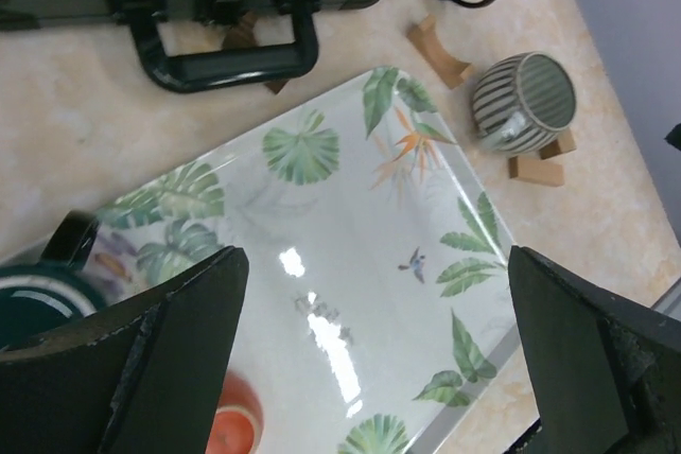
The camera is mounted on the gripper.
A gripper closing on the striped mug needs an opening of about 110 millimetres.
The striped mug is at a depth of 441 millimetres.
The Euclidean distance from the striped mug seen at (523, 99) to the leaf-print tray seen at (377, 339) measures 263 millimetres.
